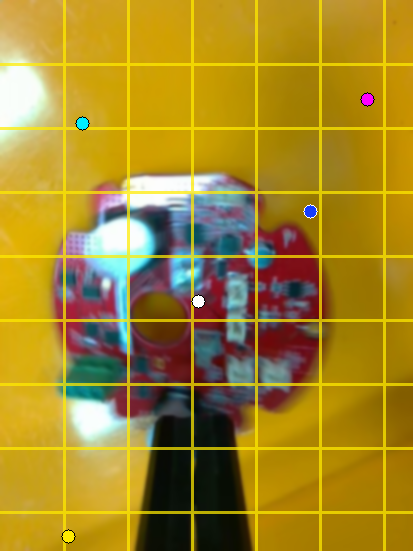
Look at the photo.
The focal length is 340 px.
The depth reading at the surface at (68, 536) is 16.6 centimetres.
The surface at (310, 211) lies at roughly 12.0 centimetres from the camera.
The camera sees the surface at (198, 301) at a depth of 10.5 centimetres.
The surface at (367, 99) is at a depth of 10.9 centimetres.
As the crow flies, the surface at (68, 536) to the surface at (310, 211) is 19.1 centimetres.
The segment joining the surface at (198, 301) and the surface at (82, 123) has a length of 6.3 centimetres.
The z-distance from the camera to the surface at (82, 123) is 9.9 centimetres.
